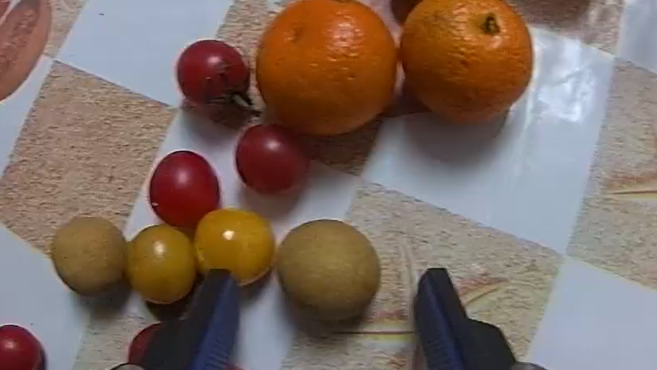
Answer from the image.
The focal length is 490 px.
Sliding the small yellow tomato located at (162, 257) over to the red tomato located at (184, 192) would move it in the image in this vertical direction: up.
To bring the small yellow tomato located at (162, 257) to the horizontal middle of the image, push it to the right.
